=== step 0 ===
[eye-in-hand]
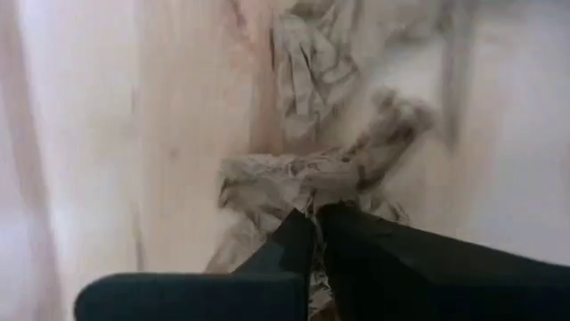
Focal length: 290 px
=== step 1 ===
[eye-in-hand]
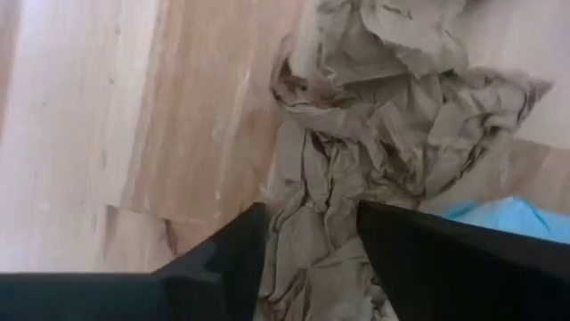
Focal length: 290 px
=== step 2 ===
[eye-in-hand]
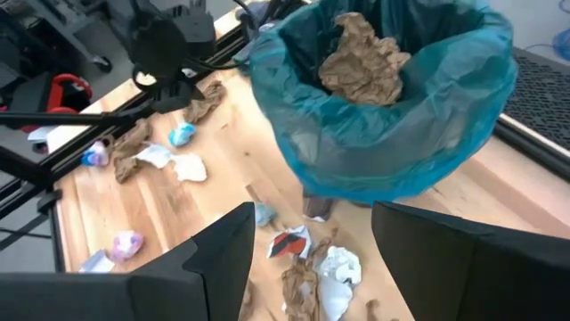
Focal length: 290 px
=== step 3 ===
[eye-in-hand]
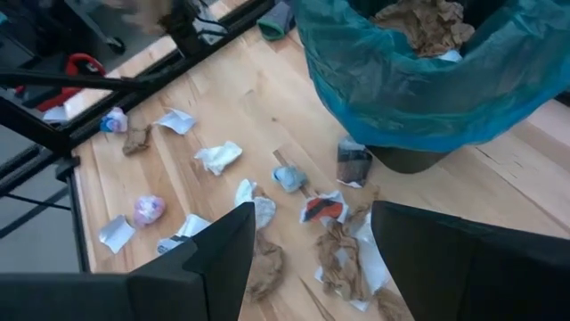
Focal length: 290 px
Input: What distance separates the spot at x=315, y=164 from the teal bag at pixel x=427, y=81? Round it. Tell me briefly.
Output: Roughly 27 cm in a straight line.
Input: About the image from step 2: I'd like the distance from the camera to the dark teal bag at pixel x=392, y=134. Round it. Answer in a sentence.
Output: It's about 23 cm away.
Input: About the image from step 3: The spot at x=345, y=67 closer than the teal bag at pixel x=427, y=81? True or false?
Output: False
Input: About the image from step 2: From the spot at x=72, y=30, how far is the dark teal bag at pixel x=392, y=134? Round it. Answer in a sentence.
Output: I get 265 cm.
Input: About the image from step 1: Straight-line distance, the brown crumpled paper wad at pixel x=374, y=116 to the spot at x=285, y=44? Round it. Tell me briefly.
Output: Looks like 4 cm.
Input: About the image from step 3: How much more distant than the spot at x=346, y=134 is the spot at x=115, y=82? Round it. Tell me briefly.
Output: by 14 cm
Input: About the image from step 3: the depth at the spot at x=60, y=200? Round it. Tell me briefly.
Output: Around 59 cm.
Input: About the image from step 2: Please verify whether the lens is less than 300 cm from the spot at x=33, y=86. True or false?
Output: True
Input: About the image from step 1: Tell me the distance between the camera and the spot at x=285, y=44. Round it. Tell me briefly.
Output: Maybe 9 cm.
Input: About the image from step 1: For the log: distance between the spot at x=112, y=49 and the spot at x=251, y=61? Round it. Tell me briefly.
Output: Straight line: 5 cm.
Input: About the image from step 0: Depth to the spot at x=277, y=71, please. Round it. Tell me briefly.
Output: Somewhere near 11 cm.
